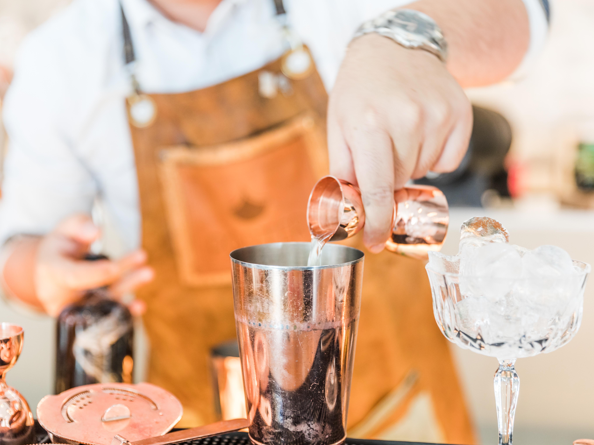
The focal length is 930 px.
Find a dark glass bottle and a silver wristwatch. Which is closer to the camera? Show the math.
Dark glass bottle: pixel (93, 343), depth ≈ 91.4 cm
Silver wristwatch: pixel (408, 31), depth ≈ 66.4 cm
Compare the depths: 66.4 < 91.4
Answer: silver wristwatch
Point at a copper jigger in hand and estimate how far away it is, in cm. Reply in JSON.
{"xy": [407, 216], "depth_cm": 61.7}
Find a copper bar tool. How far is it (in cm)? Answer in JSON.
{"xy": [108, 413], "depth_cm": 57.3}
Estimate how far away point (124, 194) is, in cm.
108.9
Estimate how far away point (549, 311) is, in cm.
53.0
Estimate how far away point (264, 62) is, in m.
1.037
